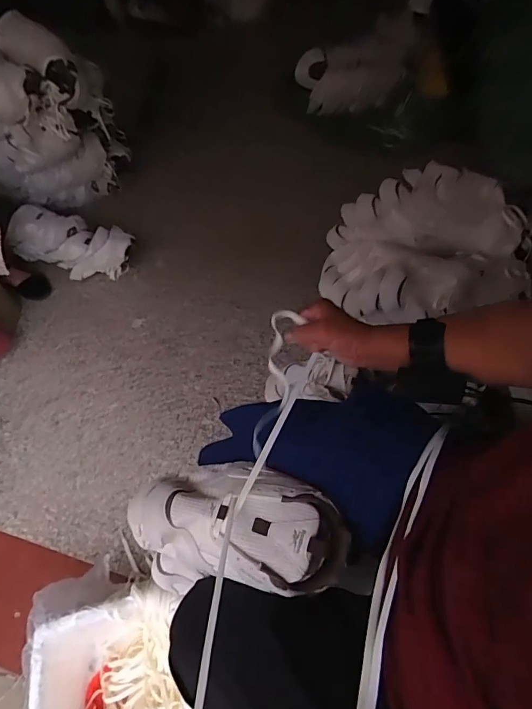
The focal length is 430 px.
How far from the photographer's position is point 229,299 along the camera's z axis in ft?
4.086

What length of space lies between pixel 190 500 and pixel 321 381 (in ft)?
1.542

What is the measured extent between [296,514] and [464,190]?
778mm

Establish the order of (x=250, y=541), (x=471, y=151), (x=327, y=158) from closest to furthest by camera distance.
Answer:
1. (x=250, y=541)
2. (x=471, y=151)
3. (x=327, y=158)

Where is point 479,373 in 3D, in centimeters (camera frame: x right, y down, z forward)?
(21.9, 2.0, 43.4)

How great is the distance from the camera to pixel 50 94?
1.345m

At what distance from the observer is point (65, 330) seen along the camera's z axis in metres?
1.273

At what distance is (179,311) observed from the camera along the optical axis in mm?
1256

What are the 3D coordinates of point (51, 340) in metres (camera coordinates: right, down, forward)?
(-0.629, -0.040, 1.261)

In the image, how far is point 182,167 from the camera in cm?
173.2

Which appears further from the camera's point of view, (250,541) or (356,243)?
(356,243)

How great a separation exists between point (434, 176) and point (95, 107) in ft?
3.950

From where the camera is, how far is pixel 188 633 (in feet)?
1.536

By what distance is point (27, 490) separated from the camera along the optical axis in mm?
984

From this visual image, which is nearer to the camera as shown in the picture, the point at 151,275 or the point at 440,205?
the point at 440,205

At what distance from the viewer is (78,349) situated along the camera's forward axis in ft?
4.013

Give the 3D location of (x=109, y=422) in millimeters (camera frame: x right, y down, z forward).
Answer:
(-391, 173, 1062)

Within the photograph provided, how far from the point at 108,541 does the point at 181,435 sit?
10.82 inches

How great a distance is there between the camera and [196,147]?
1741mm

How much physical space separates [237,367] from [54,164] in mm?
949

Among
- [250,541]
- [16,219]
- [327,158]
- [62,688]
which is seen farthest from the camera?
[327,158]

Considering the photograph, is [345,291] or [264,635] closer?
[264,635]

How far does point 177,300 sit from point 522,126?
100.5 cm
